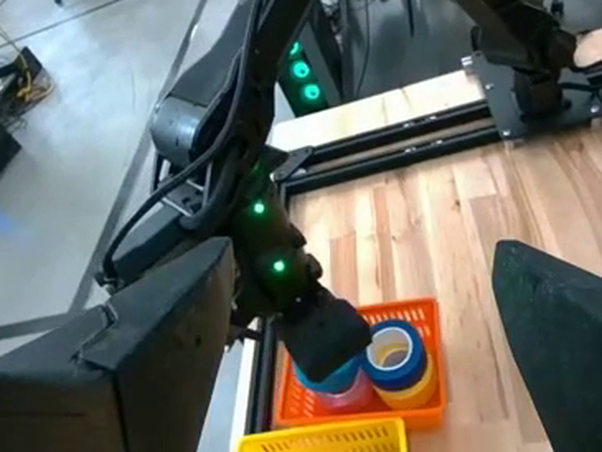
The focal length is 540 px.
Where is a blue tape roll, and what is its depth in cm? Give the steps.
Location: (395, 334)
Edge pixels: (395, 320), (395, 390)
Size in pixels = 390 - 320 = 70 px
True size ≈ 6.4 cm
Depth = focal length × true size / size in pixels = 540 × 6.4 / 70 = 49.4 cm
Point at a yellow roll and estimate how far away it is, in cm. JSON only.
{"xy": [413, 398], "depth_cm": 47.0}
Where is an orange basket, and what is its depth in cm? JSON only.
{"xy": [301, 409], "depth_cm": 52.2}
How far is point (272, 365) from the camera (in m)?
0.582
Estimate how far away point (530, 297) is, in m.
0.092
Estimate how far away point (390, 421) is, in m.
0.446
